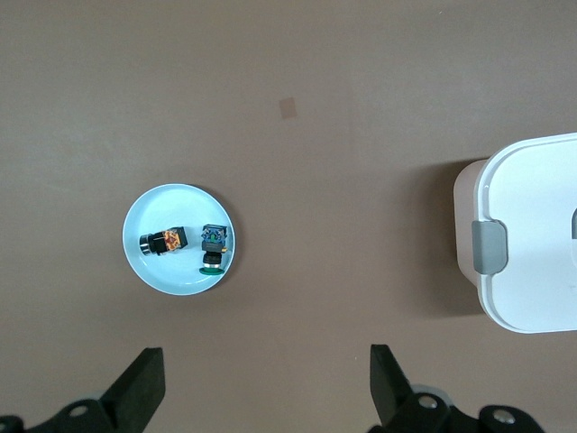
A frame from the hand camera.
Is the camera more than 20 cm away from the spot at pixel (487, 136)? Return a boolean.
True
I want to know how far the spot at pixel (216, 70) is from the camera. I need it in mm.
541 mm
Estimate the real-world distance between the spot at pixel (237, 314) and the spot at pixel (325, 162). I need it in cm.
29 cm
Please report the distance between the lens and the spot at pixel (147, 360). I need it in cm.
14 cm
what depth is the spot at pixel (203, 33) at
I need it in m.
0.53 m
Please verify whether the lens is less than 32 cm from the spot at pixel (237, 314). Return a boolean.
False
